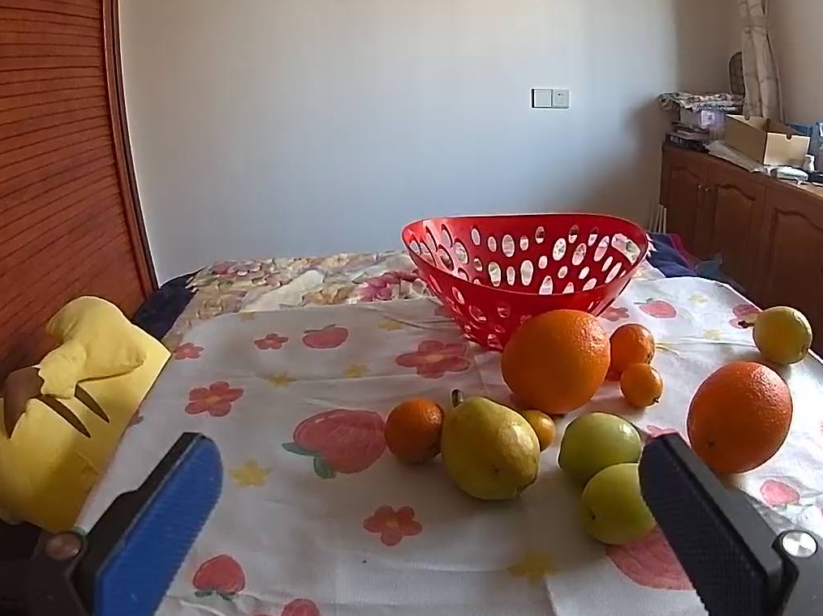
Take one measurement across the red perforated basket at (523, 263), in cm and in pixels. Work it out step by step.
True size ≈ 18.3 cm
Edges: (428, 285), (632, 277)
Apparent size = √((632 - 428)² + (285 - 277)²) = 204 px
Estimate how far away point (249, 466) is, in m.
0.340
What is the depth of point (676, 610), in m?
0.212
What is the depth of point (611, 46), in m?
1.964
